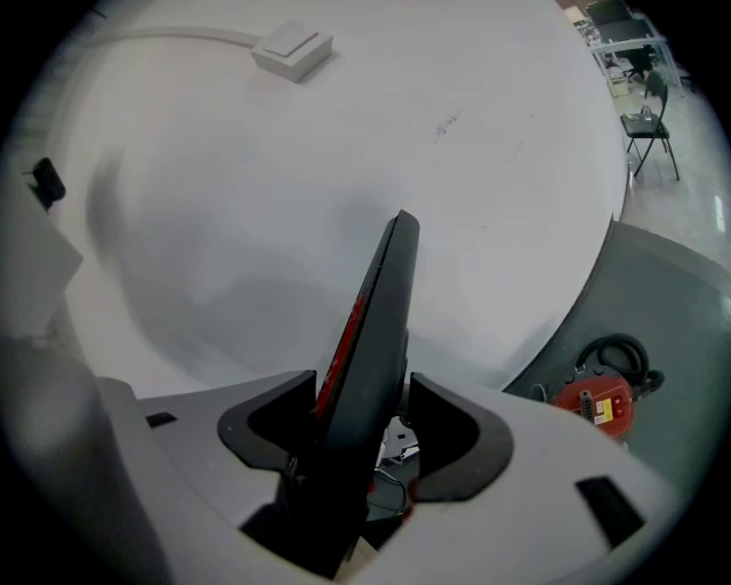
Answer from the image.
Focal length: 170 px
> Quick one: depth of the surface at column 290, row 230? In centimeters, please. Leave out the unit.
24.2
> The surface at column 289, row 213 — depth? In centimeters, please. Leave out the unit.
23.2
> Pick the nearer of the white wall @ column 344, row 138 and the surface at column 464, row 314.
white wall @ column 344, row 138
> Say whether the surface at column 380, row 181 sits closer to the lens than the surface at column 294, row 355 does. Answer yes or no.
yes
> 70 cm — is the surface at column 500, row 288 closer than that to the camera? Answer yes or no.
yes
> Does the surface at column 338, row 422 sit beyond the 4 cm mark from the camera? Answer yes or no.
yes
